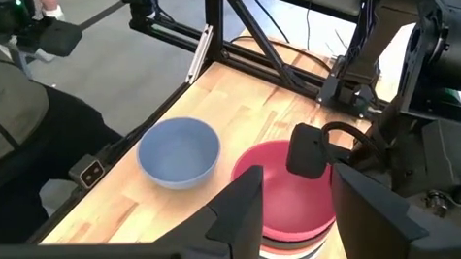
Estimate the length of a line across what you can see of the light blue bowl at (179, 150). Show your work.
Real size ≈ 14.7 cm
Edge pixels: (141, 138), (214, 165)
Apparent size = √((214 - 141)² + (165 - 138)²) = 78 px
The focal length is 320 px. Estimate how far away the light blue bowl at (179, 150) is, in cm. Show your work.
Depth = focal length × real size / apparent size = 320 × 14.7 / 78 = 60.3 cm
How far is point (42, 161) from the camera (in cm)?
85.1
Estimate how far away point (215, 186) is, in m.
0.62
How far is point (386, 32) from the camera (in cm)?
51.4
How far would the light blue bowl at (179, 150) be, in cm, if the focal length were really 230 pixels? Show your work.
Depth = focal length × real size / apparent size = 230 × 14.7 / 78 = 43.3 cm
